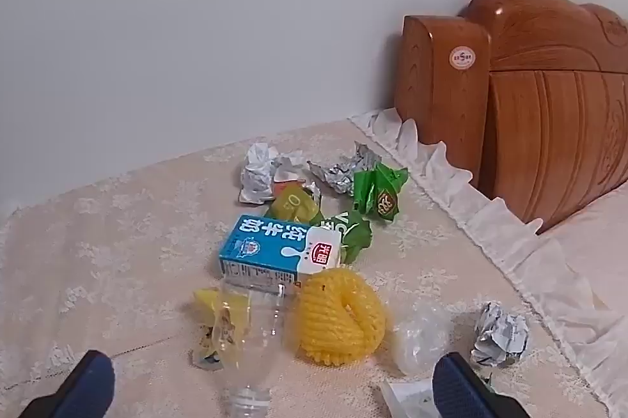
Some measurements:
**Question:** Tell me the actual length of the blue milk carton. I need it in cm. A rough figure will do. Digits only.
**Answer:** 11

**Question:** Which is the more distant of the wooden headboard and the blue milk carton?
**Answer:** wooden headboard

